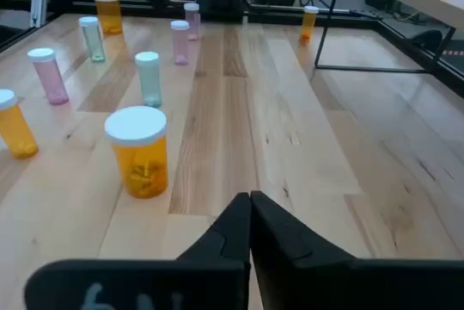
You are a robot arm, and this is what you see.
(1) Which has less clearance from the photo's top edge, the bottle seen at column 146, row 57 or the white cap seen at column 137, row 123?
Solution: the bottle
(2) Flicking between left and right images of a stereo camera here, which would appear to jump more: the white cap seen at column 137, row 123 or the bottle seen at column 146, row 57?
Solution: the white cap
